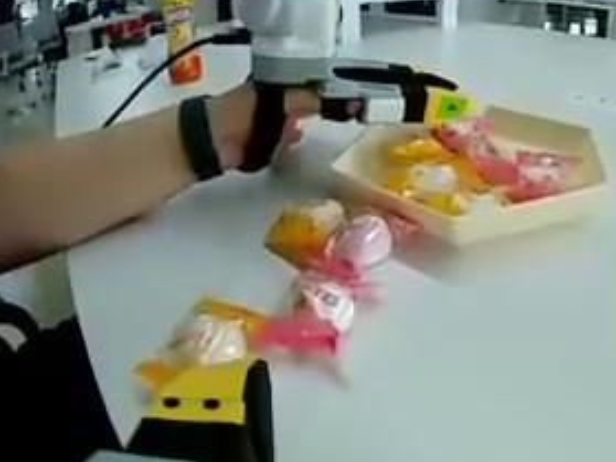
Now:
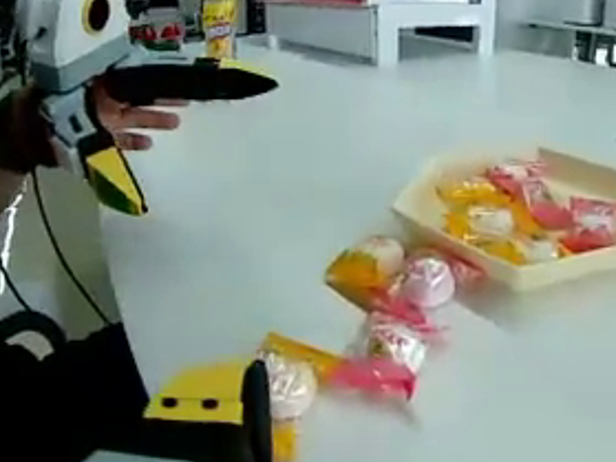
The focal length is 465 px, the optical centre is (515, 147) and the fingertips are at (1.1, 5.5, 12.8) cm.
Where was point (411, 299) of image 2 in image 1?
[345, 256]
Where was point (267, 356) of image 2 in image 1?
[198, 318]
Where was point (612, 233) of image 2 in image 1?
[558, 184]
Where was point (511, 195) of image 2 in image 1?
[455, 151]
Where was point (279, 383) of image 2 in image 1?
[207, 343]
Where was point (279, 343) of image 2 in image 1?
[210, 305]
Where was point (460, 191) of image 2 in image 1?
[403, 149]
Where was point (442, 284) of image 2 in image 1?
[377, 239]
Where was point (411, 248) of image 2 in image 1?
[350, 206]
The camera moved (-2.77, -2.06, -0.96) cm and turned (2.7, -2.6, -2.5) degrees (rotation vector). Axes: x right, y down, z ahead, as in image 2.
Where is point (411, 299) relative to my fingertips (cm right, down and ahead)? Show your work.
Match in image 1: (345, 256)
Lens distortion: too large to triangulate
Depth ≈ 26.5 cm
Right of the camera ≈ -6.2 cm
Down from the camera ≈ 9.1 cm
Offset = (right, down, depth) − fingertips = (-6.2, 9.1, 26.5) − (1.1, 5.5, 12.8) = (-7.3, 3.6, 13.7) cm
If I closed now, would that point be between the fingertips? no
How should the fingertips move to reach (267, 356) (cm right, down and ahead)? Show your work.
Match in image 1: (198, 318)
Lens distortion: too large to triangulate
Depth ≈ 19.1 cm
Right of the camera ≈ -12.4 cm
Down from the camera ≈ 10.4 cm
Offset = (right, down, depth) − fingertips = (-12.4, 10.4, 19.1) − (1.1, 5.5, 12.8) = (-13.5, 4.9, 6.3) cm
If I closed now, would that point be between the fingertips? no
